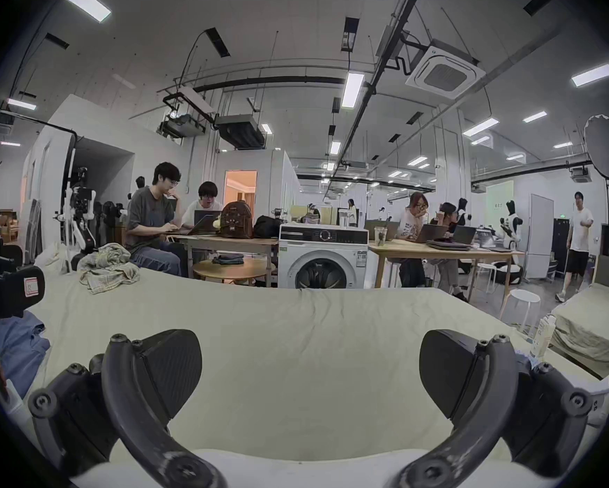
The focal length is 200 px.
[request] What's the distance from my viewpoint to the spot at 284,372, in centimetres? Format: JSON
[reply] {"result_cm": 36.4}
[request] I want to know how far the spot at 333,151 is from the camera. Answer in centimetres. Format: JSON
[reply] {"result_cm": 653.4}
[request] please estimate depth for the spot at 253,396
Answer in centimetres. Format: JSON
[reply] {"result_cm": 28.6}
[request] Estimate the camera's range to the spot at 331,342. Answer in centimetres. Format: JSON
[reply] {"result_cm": 48.4}
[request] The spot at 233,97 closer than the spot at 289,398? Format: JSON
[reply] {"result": false}
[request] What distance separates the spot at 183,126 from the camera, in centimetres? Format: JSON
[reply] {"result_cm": 422.5}
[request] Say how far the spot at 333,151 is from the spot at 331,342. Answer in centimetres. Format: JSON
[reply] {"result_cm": 708.5}
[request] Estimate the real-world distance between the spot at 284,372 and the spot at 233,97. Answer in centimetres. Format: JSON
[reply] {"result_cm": 732.5}
